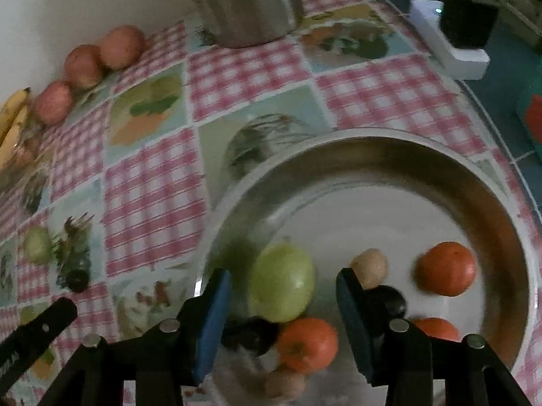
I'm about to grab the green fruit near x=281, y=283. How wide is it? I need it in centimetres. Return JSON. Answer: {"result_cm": 4.2}
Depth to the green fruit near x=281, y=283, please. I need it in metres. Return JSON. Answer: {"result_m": 0.152}
